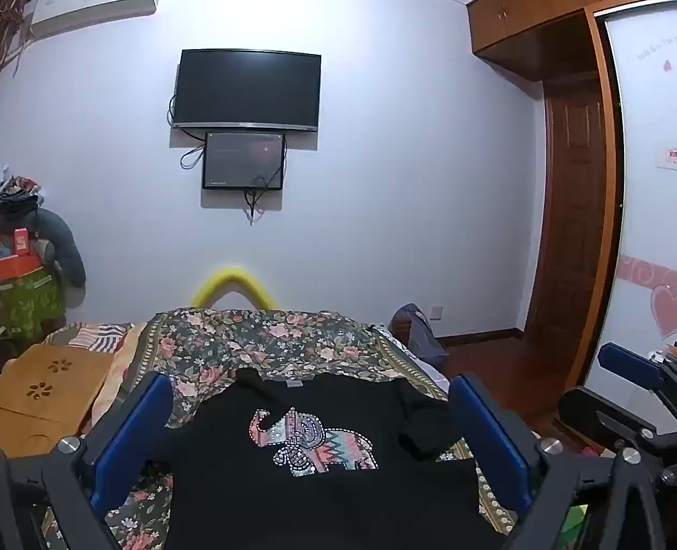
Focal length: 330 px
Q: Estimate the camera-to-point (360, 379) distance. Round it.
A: 2ft
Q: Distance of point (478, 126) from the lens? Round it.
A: 6ft
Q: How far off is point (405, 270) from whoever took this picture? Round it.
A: 6ft
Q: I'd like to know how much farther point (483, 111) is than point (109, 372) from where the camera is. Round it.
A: 4ft
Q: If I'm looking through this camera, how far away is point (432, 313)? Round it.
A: 7ft
